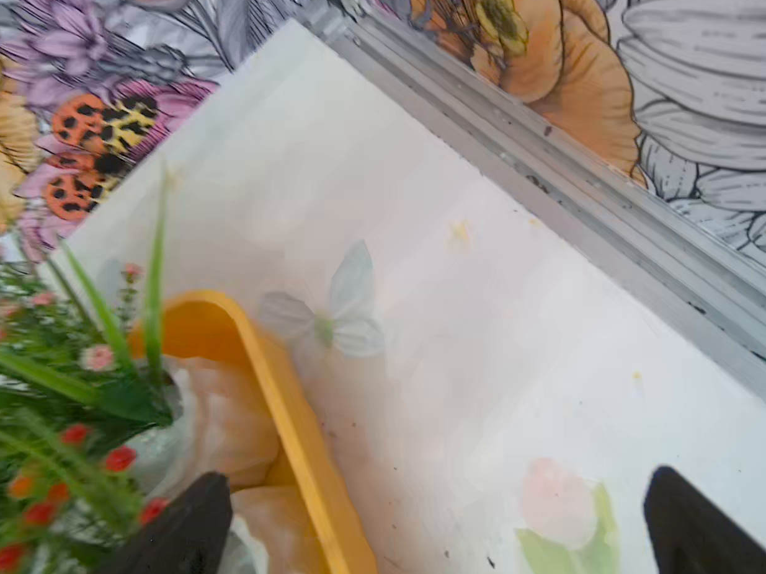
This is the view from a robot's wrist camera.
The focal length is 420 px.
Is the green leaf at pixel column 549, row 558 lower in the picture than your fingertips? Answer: yes
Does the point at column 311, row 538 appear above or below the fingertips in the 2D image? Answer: below
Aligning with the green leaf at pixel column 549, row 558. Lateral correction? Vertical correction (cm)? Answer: right by 6.5 centimetres, down by 16.2 centimetres
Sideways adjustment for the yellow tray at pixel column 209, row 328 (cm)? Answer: left by 15.4 centimetres
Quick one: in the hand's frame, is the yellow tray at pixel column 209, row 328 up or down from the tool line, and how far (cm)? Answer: down by 8.4 centimetres
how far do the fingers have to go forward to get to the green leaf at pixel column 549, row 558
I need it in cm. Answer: about 7.6 centimetres
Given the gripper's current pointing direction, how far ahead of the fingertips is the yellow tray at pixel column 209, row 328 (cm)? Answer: about 16.9 centimetres
